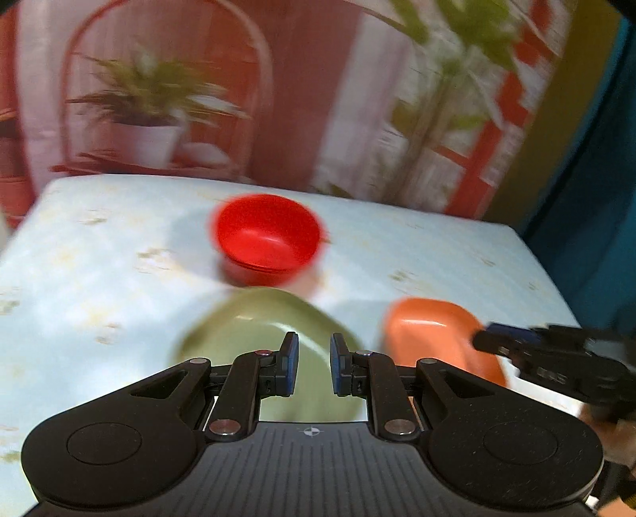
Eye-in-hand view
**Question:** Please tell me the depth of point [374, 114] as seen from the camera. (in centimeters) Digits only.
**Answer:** 43.7

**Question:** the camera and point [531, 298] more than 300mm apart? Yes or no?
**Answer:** yes

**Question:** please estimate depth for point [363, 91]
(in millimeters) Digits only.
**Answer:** 407

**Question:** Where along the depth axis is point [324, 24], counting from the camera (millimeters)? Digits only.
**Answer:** 322

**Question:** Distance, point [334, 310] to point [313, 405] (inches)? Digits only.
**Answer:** 4.3

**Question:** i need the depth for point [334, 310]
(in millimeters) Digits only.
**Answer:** 304

